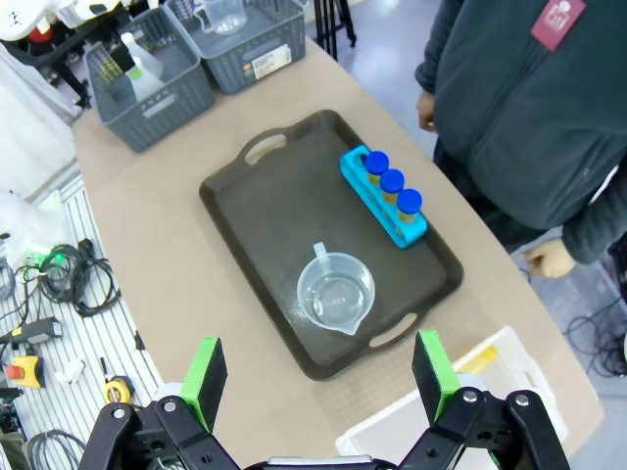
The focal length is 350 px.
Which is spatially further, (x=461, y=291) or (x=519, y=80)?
(x=461, y=291)

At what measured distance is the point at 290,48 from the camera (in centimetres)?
65.5

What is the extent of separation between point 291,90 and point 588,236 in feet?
2.04

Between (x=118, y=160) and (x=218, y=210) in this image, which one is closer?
(x=218, y=210)

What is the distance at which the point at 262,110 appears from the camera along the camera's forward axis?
67.0cm

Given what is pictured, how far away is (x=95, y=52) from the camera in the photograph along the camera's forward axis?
2.127 feet

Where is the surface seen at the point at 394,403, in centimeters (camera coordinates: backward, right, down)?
(-47.7, 11.7, 23.8)

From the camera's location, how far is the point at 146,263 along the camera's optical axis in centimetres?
59.4

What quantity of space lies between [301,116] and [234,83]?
0.16m

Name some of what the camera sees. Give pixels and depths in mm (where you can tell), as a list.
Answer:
- tubes (391, 187): 468 mm
- beaker (335, 295)

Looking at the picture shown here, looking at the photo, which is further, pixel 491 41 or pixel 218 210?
pixel 218 210

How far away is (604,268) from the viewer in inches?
51.13

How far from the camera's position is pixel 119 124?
56.7 centimetres

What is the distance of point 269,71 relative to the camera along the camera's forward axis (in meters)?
0.69

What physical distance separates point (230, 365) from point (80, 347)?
1.483 ft

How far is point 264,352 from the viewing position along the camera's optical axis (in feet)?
1.74

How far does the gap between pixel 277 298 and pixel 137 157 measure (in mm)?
426

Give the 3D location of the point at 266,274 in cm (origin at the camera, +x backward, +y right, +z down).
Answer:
(-56.4, -7.5, 5.3)
